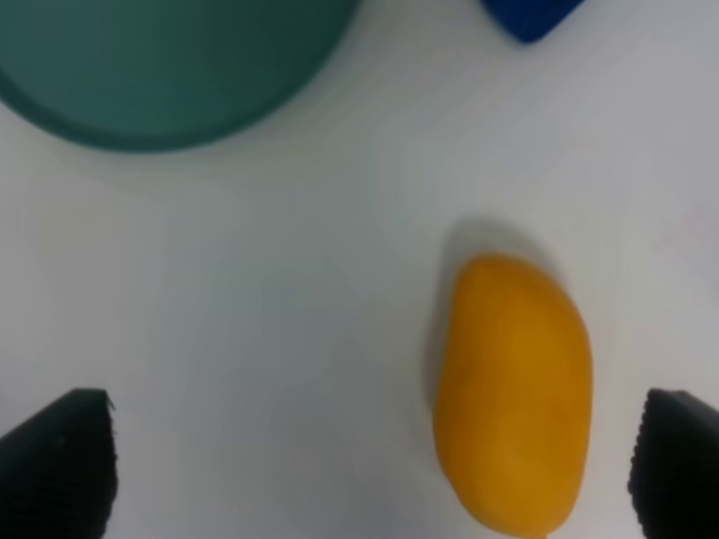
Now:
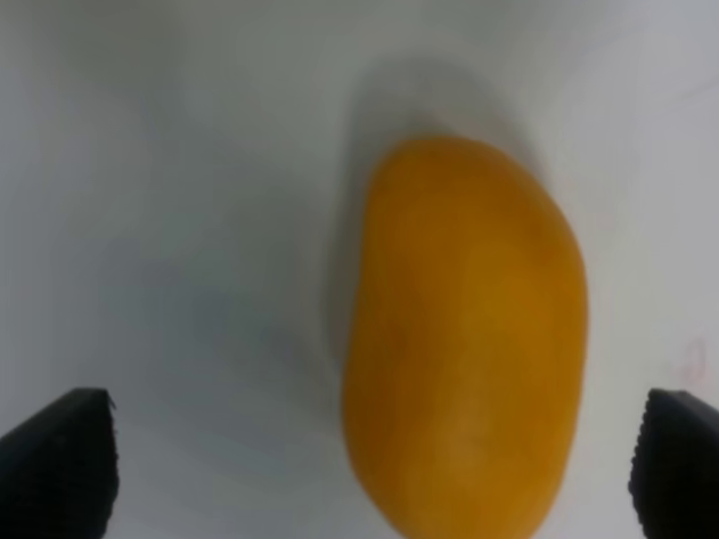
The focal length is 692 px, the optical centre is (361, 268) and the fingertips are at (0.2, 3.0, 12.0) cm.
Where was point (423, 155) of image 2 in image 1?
[491, 264]
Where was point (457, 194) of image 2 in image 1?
[511, 284]
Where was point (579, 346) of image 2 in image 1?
[590, 387]
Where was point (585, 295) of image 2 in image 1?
[593, 355]
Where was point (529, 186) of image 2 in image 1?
[554, 288]
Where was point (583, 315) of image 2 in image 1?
[593, 367]
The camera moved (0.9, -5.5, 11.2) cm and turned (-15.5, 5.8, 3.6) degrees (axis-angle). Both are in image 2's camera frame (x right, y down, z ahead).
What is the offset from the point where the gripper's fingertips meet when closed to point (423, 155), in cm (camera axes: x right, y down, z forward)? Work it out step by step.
Same point in image 1: (491, 264)
Lens distortion: small
Corrected for the turn = (491, 264) rotated by (15.5, -5.8, -3.6) degrees = (416, 67)
Parallax in y = 67 - 155 = -88 px
Pixels from centre = 67 - 268 = -201 px
Depth = (focal length · move down - pixels from centre · move ahead) / parallax = (692 · (-5.5) - (-201) · 11.2) / (-88) = (-3806 - (-2251.2)) / (-88) = -1554.8 / (-88) = 17.7 cm
Right of the camera = (x - centre x) · depth / focal length = (423 - 361) · 17.7 / 692 = 1.6 cm
Down from the camera = (y - centre y) · depth / focal length = (155 - 268) · 17.7 / 692 = -2.9 cm
From the fingertips = (right, down, depth) - fingertips = (1.6, -2.9, 17.7) - (0.2, 3.0, 12.0) = (1.4, -5.9, 5.7) cm
Would closing now pinch that exact spot? no
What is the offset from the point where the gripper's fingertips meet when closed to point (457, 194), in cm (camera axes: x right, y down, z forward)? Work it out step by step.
Same point in image 1: (511, 284)
Lens distortion: small
Corrected for the turn = (511, 284) rotated by (15.5, -5.8, -3.6) degrees = (437, 87)
Parallax in y = 87 - 194 = -107 px
Pixels from centre = 87 - 268 = -181 px
Depth = (focal length · move down - pixels from centre · move ahead) / parallax = (692 · (-5.5) - (-181) · 11.2) / (-107) = (-3806 - (-2027.2)) / (-107) = -1778.8 / (-107) = 16.6 cm
Right of the camera = (x - centre x) · depth / focal length = (457 - 361) · 16.6 / 692 = 2.3 cm
Down from the camera = (y - centre y) · depth / focal length = (194 - 268) · 16.6 / 692 = -1.8 cm
From the fingertips = (right, down, depth) - fingertips = (2.3, -1.8, 16.6) - (0.2, 3.0, 12.0) = (2.1, -4.8, 4.6) cm
Would closing now pinch that exact spot? no
